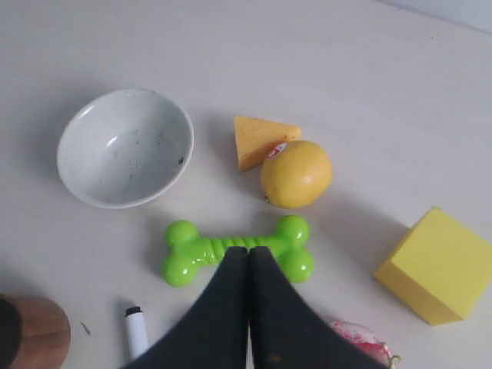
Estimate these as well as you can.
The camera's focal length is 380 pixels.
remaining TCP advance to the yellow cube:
13 cm
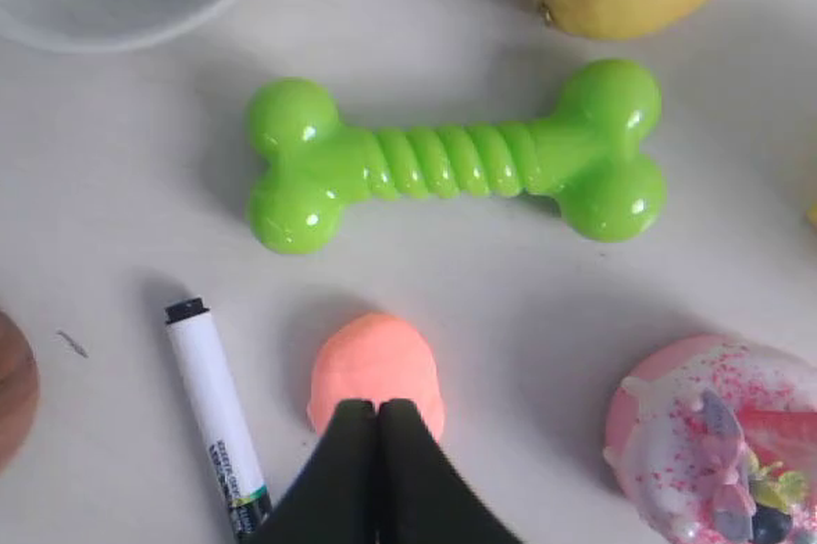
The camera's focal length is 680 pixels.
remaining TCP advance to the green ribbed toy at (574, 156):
11 cm
